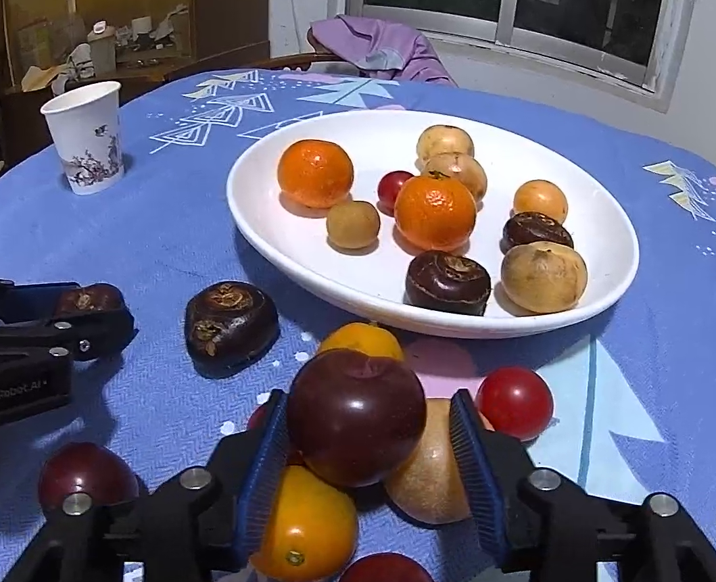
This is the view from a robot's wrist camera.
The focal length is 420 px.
Q1. Roughly how far is the spot at <478, 455> from the spot at <64, 38> in the actual scene? Tell me briefly.
A1. I'd say 209.7 cm.

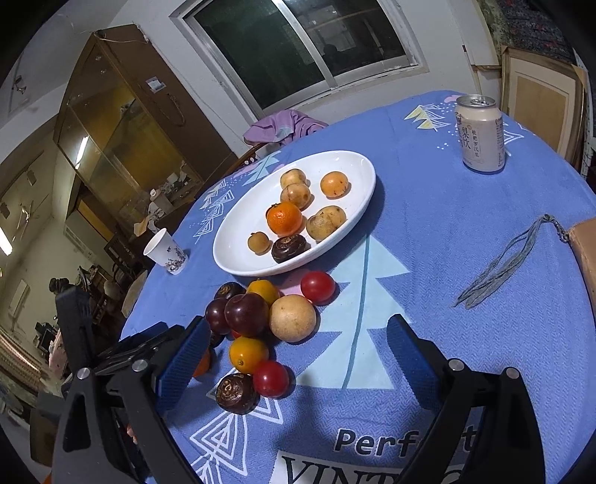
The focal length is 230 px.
Q2. Roughly how far is the spot at <195, 235> from the spot at <328, 152> in the actual scene? Tell me briefly.
A2. I'd say 37.2 cm.

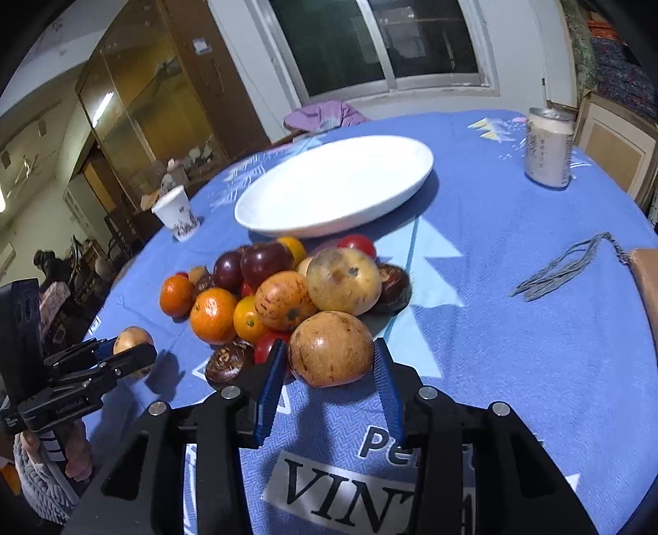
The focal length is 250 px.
Q3. Roughly how far is the spot at <118, 324> from the spot at <509, 394> in the actual scene? Tell me briefly.
A3. I'd say 47.2 cm.

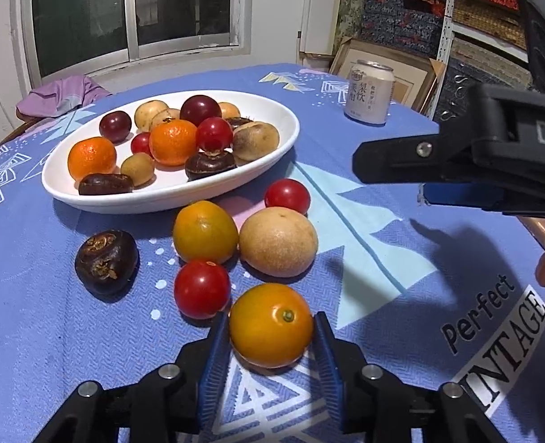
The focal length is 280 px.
Q4. Roughly how far is the spot at <108, 193> from the spot at <474, 368> in the actual scene? Tell me briefly.
A4. I'd say 25.7 cm.

